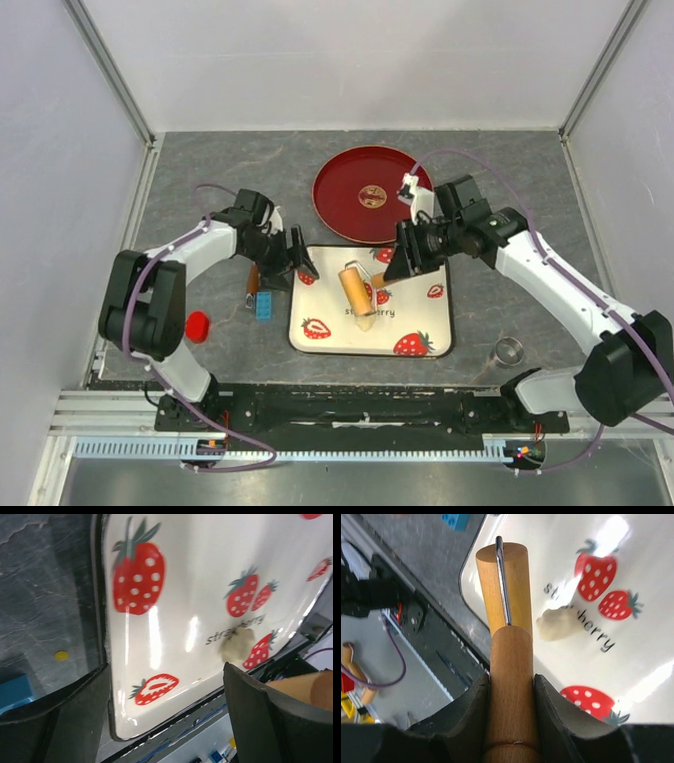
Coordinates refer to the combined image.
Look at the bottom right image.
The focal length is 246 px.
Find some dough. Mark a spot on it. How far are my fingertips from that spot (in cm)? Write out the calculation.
Where the fingertips would meet: pixel (512, 679), depth ~ 14.9 cm
Dough: pixel (557, 623), depth ~ 28.2 cm
Ahead = object depth - fingertip depth = 28.2 - 14.9 = 13.3 cm
Right of the fingertips ~ 5.1 cm
Down from the fingertips ~ -4.9 cm
Total distance = sqrt(ahead**2 + right**2 + down**2) = sqrt(13.3**2 + 5.1**2 + (-4.9)**2) = 15.1 cm
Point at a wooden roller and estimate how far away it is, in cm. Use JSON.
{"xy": [509, 587], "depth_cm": 18.3}
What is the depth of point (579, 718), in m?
0.082
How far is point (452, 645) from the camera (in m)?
0.449
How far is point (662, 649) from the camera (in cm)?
24.7
